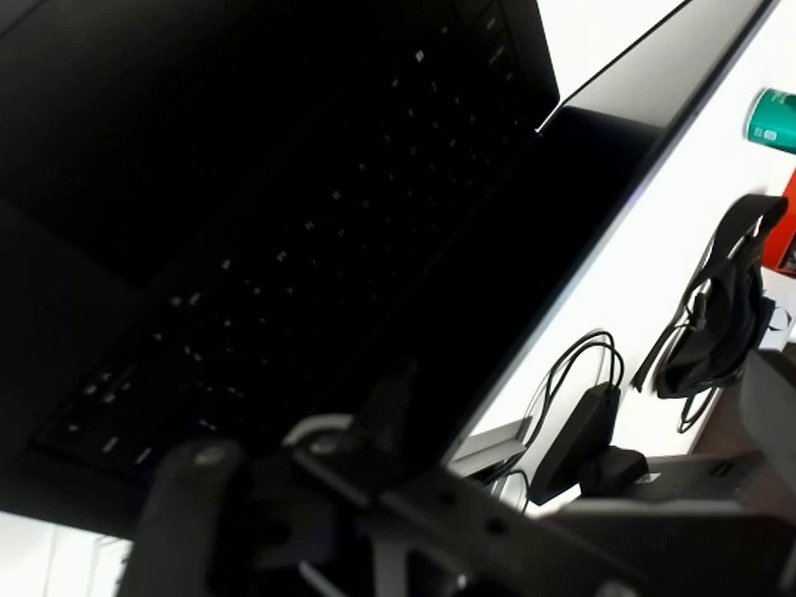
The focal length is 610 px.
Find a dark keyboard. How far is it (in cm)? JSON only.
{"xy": [241, 349], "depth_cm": 28.6}
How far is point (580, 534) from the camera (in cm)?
8.6
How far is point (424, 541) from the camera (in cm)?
9.3
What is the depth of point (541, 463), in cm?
75.7
